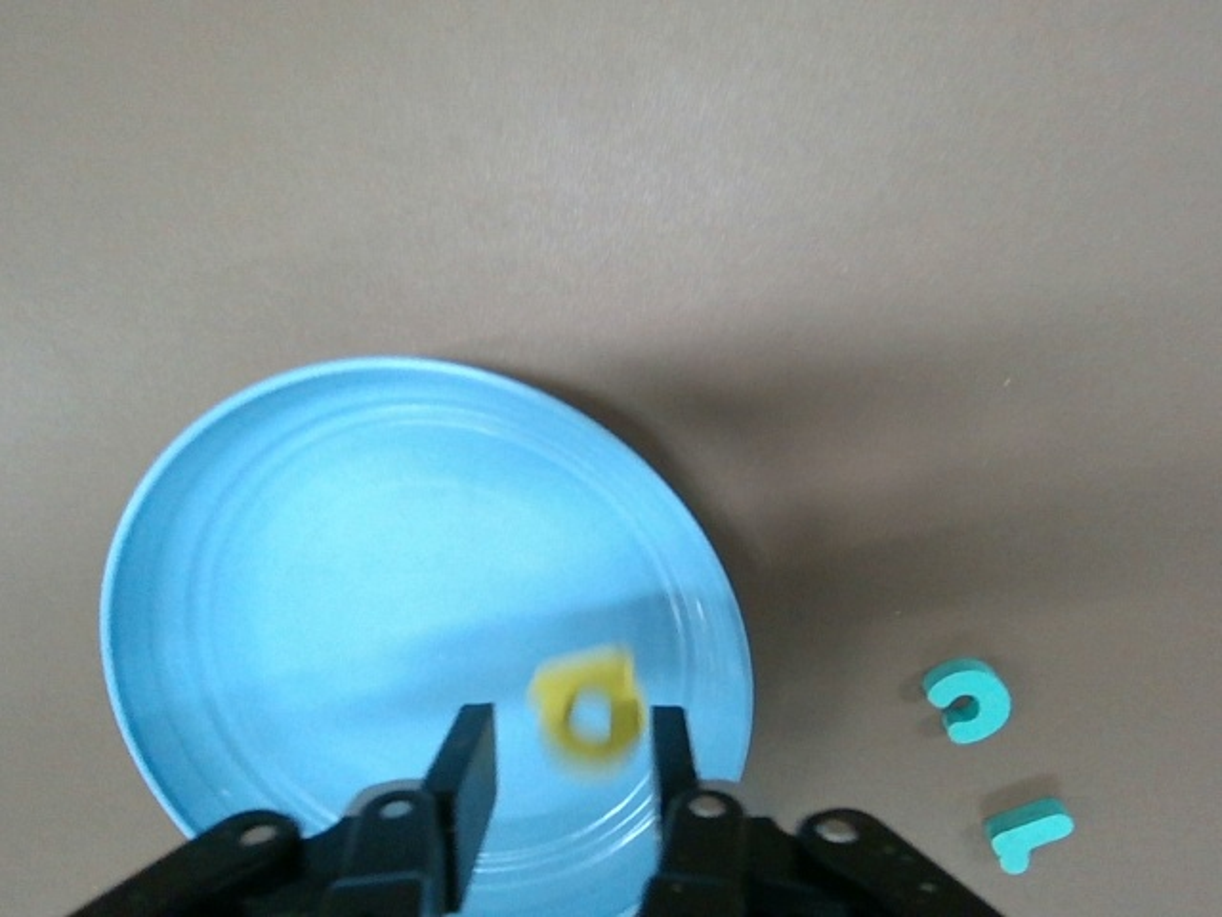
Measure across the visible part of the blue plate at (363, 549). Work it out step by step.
Actual size ≈ 19.2 cm
Edge pixels: (115, 539), (749, 720)
Size in the image = √((749 - 115)² + (720 - 539)²) = 659 px
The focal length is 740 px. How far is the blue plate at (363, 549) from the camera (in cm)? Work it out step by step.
Depth = focal length × actual size / size in the image = 740 × 19.2 / 659 = 21.6 cm
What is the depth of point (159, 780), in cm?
23.5
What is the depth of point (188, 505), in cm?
22.4
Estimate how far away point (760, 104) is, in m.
0.195
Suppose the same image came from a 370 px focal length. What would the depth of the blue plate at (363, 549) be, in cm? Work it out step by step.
Depth = focal length × actual size / size in the image = 370 × 19.2 / 659 = 10.8 cm
